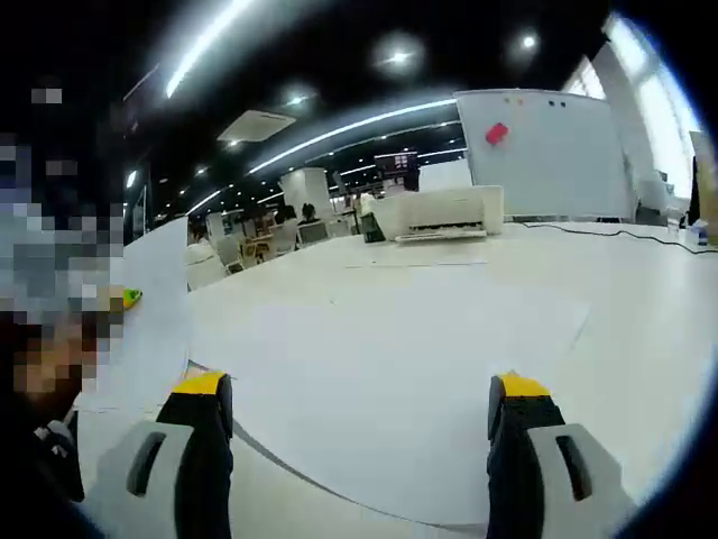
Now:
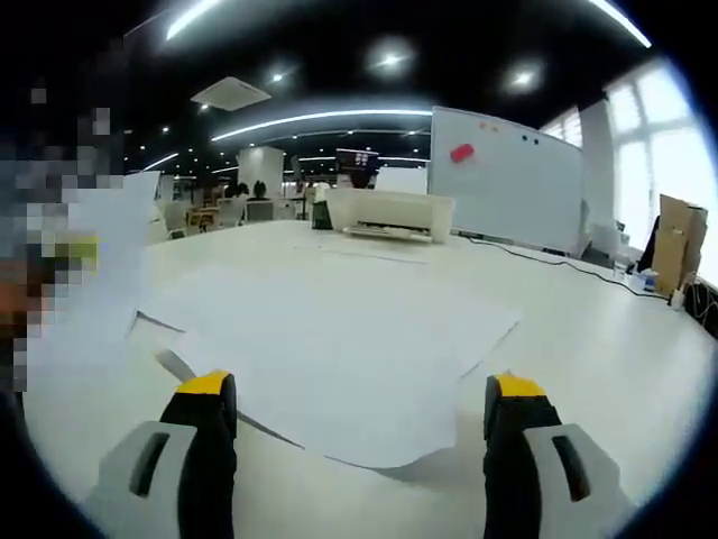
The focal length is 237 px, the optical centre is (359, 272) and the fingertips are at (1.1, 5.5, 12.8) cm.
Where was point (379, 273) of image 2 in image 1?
[435, 283]
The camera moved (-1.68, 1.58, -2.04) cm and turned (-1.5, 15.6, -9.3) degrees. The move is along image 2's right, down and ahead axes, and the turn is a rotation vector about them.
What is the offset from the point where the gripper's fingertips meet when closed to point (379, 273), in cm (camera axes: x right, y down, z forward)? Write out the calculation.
Same point in image 1: (435, 283)
Lens distortion: too large to triangulate
Depth ≈ 37.1 cm
Right of the camera = (x − centre x) × depth / focal length = (379 − 359) × 37.1 / 237 = 3.1 cm
Down from the camera = (y − centre y) × depth / focal length = (273 − 272) × 37.1 / 237 = 0.2 cm
From the fingertips = (right, down, depth) − fingertips = (3.1, 0.2, 37.1) − (1.1, 5.5, 12.8) = (2.0, -5.3, 24.3) cm
Would closing now pinch that exact spot? no
